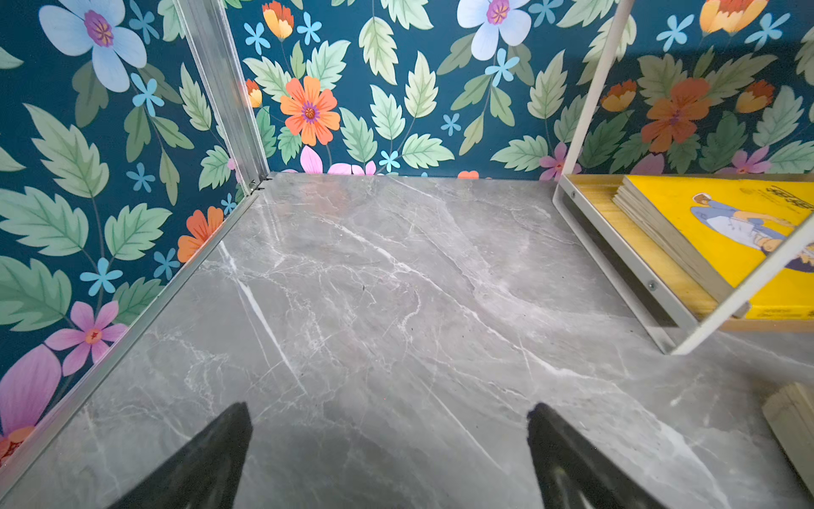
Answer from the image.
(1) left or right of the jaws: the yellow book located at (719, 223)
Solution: Right
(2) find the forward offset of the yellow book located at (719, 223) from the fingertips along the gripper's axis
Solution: 15.1 cm
